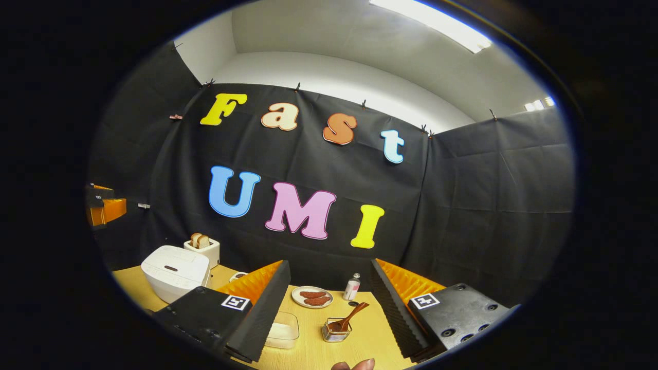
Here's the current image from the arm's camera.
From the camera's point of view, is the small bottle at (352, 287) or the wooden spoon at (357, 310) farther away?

The small bottle

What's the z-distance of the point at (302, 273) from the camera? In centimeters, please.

85.7 cm

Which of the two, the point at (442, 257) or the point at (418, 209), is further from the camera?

The point at (418, 209)

